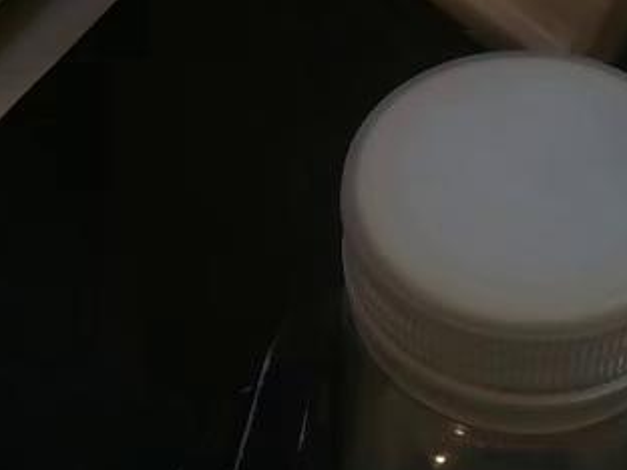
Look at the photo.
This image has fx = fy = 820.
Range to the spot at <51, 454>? 409 mm
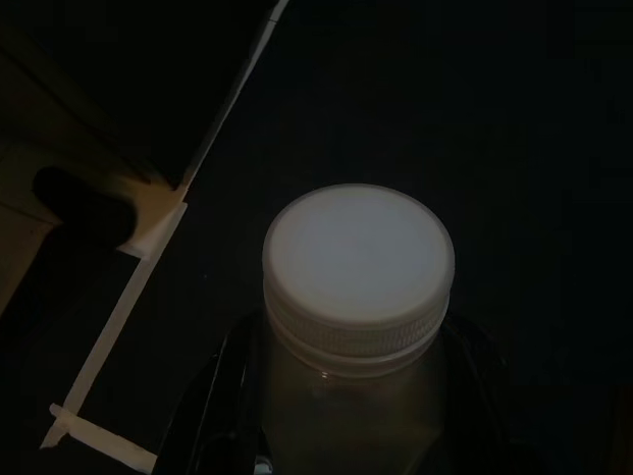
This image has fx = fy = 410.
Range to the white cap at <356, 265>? 72 mm
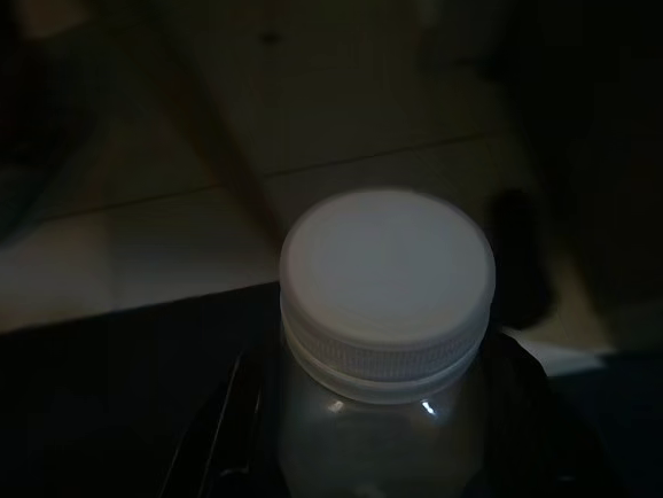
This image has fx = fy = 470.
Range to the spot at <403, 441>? 82 mm
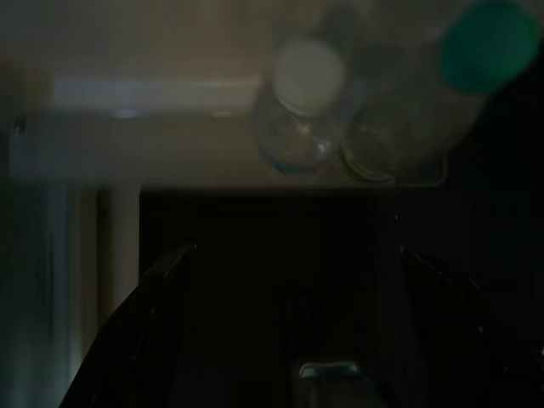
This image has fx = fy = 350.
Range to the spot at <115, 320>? 73 mm
